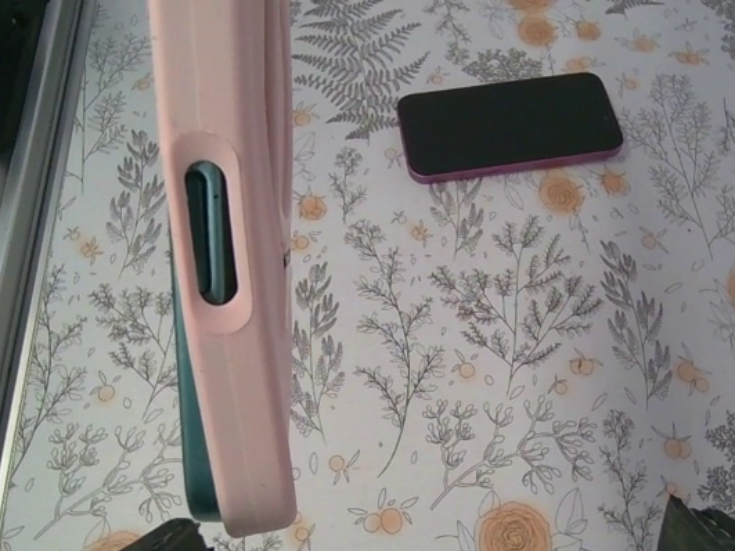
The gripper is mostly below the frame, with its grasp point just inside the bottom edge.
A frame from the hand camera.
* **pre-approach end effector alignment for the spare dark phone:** Right 3.9cm; up 2.9cm
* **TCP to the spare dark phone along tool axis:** 35.4cm
